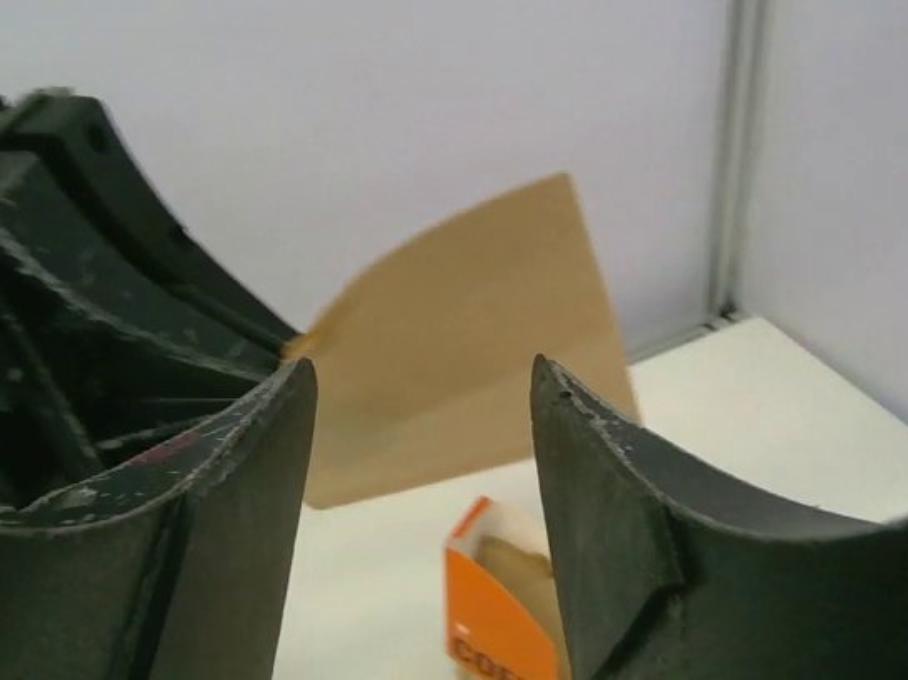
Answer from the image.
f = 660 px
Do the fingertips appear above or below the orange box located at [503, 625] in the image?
above
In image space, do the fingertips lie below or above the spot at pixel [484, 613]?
above
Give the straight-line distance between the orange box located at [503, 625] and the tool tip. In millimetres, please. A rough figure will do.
377 mm
